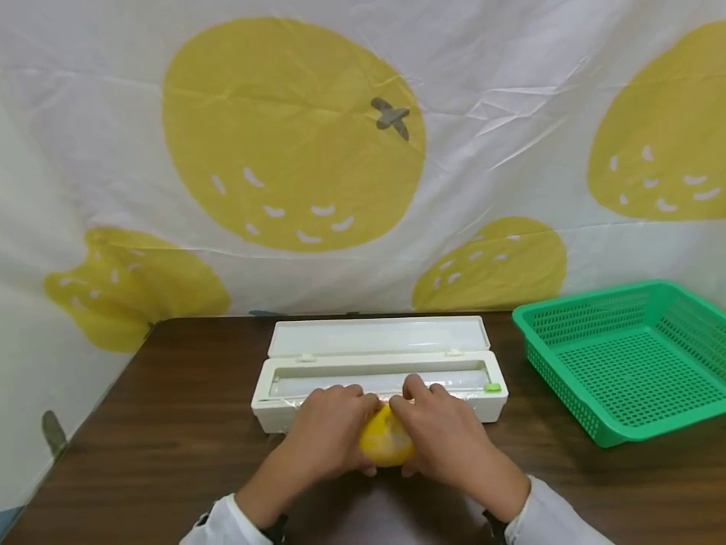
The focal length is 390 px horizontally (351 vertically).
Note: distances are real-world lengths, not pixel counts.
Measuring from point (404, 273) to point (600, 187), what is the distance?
36.7cm

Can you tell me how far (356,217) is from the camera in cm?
56.6

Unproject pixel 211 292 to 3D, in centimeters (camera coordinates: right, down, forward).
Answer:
(-26.2, 3.9, 71.4)

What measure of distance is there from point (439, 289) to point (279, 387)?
13.01 inches

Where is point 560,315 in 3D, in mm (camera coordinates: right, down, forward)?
(343, 82, 641)

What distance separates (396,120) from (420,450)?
0.42 m

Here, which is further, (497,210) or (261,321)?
(261,321)

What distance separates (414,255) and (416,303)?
0.429 feet

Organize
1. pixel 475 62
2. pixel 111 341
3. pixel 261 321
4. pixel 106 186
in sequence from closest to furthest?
pixel 475 62, pixel 106 186, pixel 111 341, pixel 261 321

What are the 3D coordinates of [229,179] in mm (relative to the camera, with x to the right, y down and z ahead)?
(-171, -133, 530)

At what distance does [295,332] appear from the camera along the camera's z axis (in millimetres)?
615

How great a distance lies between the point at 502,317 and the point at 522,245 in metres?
0.19

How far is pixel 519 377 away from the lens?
2.065 feet

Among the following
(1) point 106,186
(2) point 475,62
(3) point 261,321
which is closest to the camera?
(2) point 475,62

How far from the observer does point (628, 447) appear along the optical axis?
50.5 cm

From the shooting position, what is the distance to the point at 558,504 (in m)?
0.34

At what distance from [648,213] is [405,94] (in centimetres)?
50.3

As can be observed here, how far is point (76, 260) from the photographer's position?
56.9 cm

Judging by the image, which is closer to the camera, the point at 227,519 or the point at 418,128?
the point at 227,519

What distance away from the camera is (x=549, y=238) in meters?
0.67

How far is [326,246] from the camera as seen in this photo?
0.61 metres

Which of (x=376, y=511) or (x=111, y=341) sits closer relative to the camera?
(x=376, y=511)

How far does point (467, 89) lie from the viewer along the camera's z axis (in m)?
0.46
